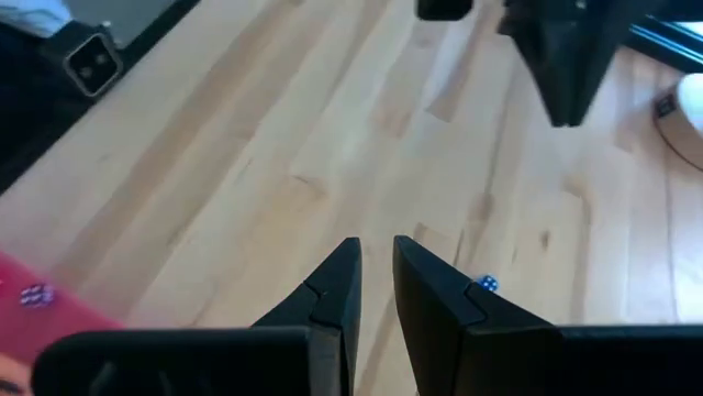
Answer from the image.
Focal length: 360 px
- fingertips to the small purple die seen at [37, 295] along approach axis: 11.7 cm.
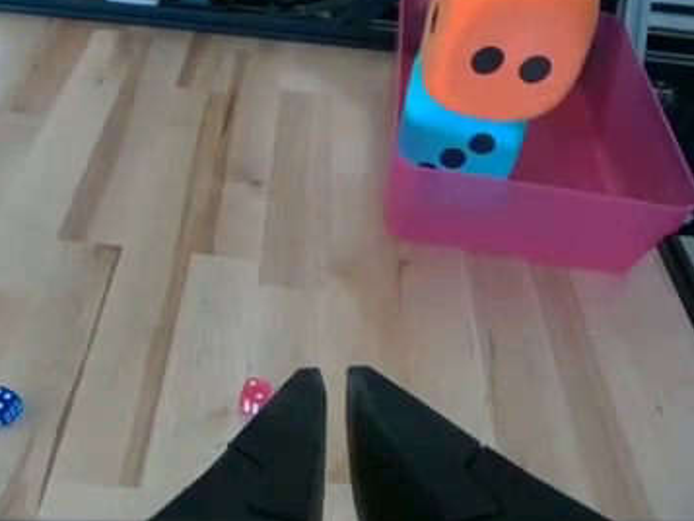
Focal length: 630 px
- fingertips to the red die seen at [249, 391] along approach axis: 19.7 cm.
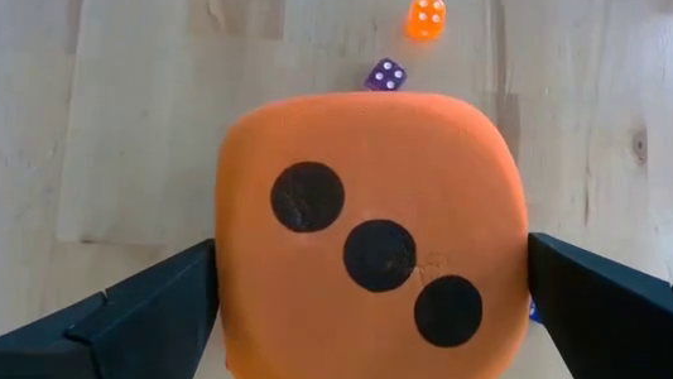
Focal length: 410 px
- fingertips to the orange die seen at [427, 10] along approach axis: 9.6 cm.
